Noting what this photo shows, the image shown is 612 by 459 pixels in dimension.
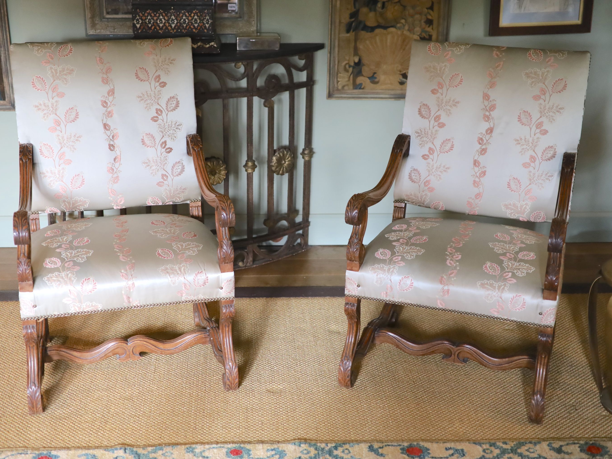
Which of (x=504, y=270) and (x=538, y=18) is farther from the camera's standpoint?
(x=538, y=18)

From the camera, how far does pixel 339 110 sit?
9.25ft

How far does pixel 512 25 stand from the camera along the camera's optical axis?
2693 mm

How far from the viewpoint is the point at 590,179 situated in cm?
300

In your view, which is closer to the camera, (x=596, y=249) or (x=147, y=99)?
(x=147, y=99)

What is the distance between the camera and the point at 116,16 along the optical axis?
254 centimetres

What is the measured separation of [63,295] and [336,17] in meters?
1.70

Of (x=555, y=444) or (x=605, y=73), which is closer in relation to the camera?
(x=555, y=444)

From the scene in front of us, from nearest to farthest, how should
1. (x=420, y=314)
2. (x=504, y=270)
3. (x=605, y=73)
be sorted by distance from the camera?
1. (x=504, y=270)
2. (x=420, y=314)
3. (x=605, y=73)

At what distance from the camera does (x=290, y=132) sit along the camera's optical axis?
2718 mm

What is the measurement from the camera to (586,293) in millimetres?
2560

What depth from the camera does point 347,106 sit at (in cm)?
281

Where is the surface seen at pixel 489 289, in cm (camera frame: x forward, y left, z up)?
(168, -51, -17)

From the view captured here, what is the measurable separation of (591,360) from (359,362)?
82cm

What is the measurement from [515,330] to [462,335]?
217 millimetres

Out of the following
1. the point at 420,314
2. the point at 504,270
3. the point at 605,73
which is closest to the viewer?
the point at 504,270

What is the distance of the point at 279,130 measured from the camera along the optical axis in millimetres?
2796

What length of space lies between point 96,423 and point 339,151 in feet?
5.47

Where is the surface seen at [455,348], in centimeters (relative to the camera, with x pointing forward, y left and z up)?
(193, -48, -38)

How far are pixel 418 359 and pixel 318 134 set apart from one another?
1219 millimetres

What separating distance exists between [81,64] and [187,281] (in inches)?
31.7

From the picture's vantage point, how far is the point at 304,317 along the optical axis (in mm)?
2359

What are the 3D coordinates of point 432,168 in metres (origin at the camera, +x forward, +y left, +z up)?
(2.03, -0.43, 0.21)
